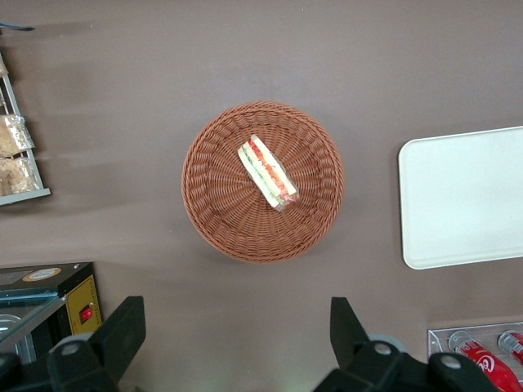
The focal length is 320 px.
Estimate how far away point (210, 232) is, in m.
0.600
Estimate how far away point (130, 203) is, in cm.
62.8
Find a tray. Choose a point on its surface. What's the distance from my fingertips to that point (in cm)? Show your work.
Where the fingertips would meet: at (240, 301), depth ≈ 16.3 cm
Tray: at (460, 180), depth ≈ 62.5 cm
Forward = object depth − fingertip depth = 62.5 − 16.3 = 46.2 cm
Right of the fingertips ≈ 40.2 cm
Down from the fingertips ≈ -9.3 cm
Straight-line distance = √(forward² + right² + down²) = √(46.2² + 40.2² + (-9.3)²) = 61.9 cm
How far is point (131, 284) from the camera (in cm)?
65.7
